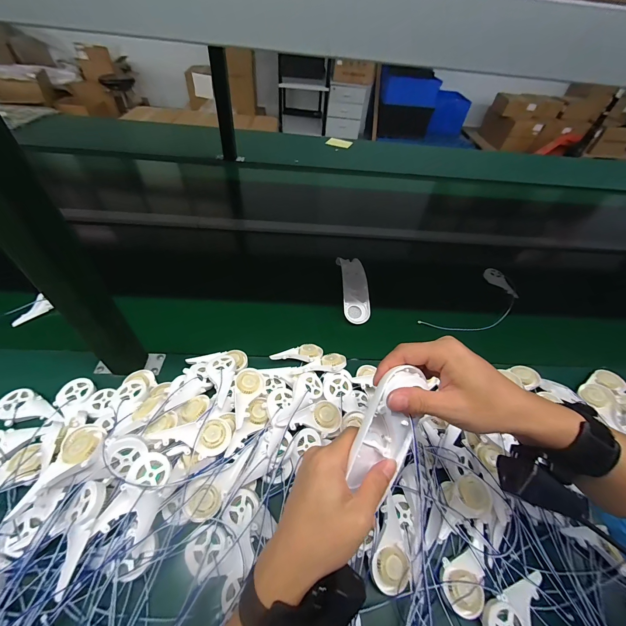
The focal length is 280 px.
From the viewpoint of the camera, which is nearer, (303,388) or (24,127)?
(303,388)

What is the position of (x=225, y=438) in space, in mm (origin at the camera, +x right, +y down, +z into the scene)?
(-111, 160, 359)

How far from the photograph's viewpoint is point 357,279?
0.608 meters

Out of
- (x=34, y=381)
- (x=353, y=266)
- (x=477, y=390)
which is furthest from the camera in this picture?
(x=353, y=266)

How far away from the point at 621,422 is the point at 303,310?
0.565 metres

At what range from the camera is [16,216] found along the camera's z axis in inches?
9.78

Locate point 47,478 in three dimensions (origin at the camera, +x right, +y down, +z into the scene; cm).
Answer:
(-28.2, 17.6, 29.9)

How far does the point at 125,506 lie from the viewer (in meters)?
0.312

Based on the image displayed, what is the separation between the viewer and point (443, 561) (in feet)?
1.031

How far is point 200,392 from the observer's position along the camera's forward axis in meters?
0.418

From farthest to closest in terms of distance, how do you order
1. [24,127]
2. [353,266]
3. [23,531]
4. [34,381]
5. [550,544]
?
1. [24,127]
2. [353,266]
3. [34,381]
4. [550,544]
5. [23,531]

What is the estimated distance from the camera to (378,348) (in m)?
0.629

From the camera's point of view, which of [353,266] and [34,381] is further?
[353,266]

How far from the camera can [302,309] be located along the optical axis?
677 millimetres

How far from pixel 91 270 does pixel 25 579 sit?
327mm

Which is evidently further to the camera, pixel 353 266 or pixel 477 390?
pixel 353 266

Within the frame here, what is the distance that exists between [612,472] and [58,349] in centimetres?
73.7

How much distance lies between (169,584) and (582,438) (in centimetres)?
42.5

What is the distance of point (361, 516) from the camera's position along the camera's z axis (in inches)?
8.55

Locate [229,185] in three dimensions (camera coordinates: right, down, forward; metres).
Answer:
(-0.337, -0.515, 1.142)

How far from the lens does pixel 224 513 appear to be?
321 mm

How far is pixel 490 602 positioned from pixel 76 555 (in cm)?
43.2

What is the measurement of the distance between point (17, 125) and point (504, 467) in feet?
5.841
